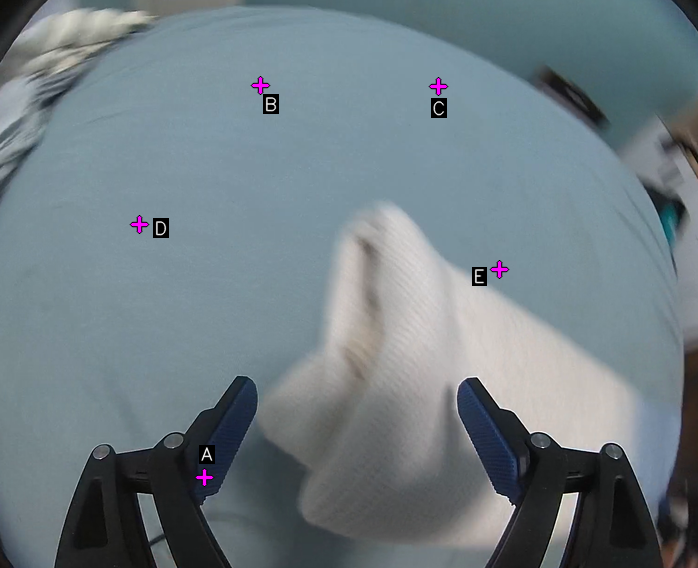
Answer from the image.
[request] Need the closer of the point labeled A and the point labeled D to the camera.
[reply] The point labeled A
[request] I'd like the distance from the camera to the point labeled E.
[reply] 248 millimeters
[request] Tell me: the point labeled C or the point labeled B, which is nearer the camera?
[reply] The point labeled B
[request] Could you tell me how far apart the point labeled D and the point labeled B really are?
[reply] 245 millimeters
